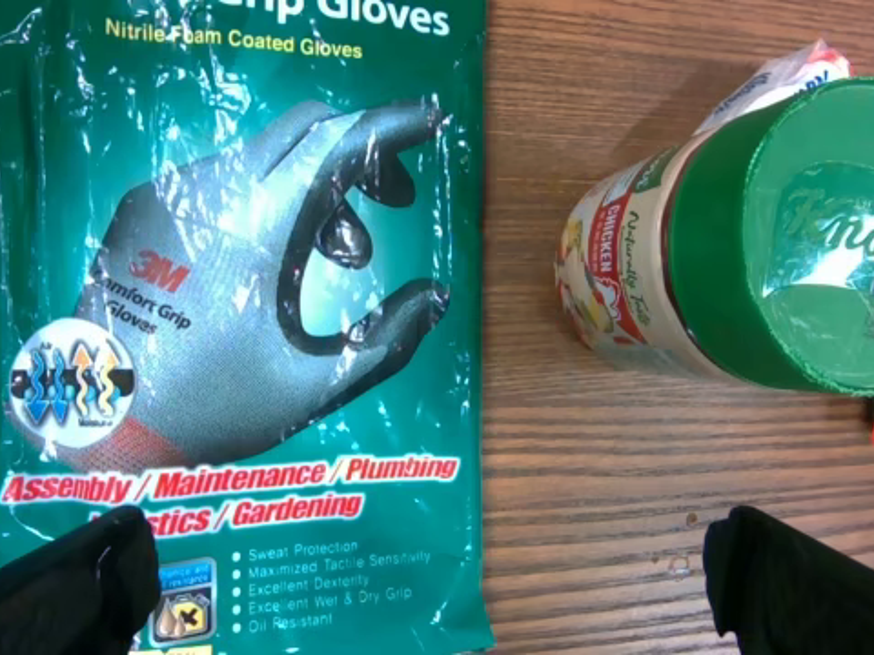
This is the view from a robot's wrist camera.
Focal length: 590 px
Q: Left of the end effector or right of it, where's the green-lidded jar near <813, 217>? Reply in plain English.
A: Relative to the end effector, the green-lidded jar near <813, 217> falls on the right.
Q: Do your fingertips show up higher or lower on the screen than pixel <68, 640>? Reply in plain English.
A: The fingertips are higher in the image.
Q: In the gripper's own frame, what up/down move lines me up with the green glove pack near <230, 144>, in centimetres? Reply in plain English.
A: The up/down offset of the green glove pack near <230, 144> from the tool axis, in the gripper frame, is 4.8 centimetres up.
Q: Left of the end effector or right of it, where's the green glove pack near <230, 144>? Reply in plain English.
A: Relative to the end effector, the green glove pack near <230, 144> falls on the left.
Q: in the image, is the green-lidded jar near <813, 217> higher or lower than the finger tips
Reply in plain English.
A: The green-lidded jar near <813, 217> is higher in the image.
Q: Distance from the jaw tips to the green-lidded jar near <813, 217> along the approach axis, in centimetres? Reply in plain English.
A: Looking down the gripper's axis, the fingertips are behind the green-lidded jar near <813, 217> by 4.6 centimetres.
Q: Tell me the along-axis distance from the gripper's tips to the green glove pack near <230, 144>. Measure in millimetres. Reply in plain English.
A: Along the tool axis, the green glove pack near <230, 144> sits beyond the tool tip by 90 millimetres.
